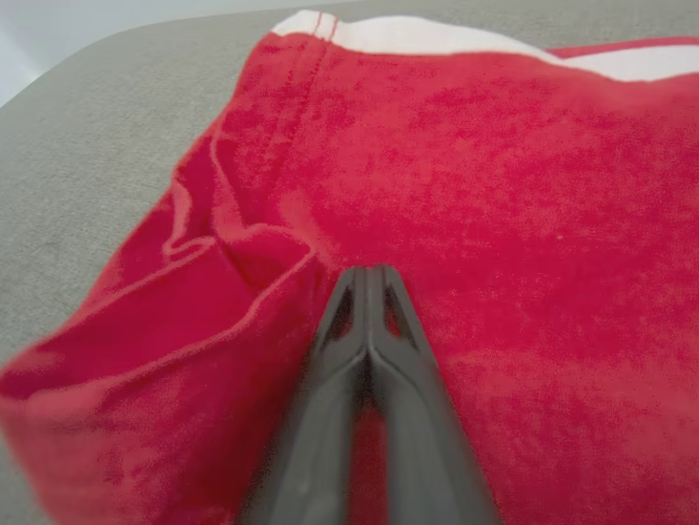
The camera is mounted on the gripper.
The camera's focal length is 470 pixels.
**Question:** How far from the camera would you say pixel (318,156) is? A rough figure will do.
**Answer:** Maybe 12 centimetres.

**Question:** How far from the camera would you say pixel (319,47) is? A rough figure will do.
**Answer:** Maybe 13 centimetres.

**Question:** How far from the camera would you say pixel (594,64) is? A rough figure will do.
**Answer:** Maybe 11 centimetres.

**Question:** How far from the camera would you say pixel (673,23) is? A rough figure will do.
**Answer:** Maybe 17 centimetres.

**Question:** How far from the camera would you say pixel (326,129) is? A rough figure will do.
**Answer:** Maybe 12 centimetres.

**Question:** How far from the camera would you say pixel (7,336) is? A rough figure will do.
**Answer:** Maybe 21 centimetres.

